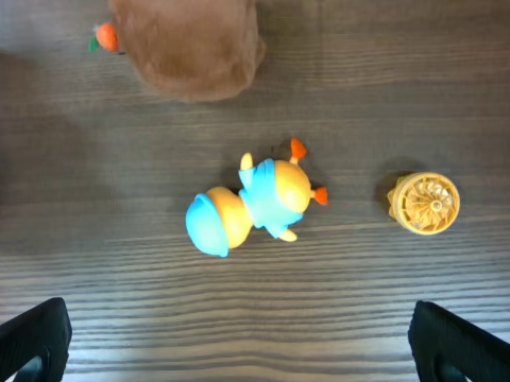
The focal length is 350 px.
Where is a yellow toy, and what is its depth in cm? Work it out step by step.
Position in the image: (423, 196)
Opposite edges: (390, 204), (459, 204)
Size in the image = 459 − 390 = 69 px
Real size ≈ 5.4 cm
Distance from the camera = focal length × real size ÷ size in the image = 350 × 5.4 ÷ 69 = 27.4 cm
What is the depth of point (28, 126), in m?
0.306
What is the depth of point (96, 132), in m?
0.304
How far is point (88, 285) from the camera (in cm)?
31.5
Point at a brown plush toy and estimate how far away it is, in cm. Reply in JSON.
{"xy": [189, 40], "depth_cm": 21.1}
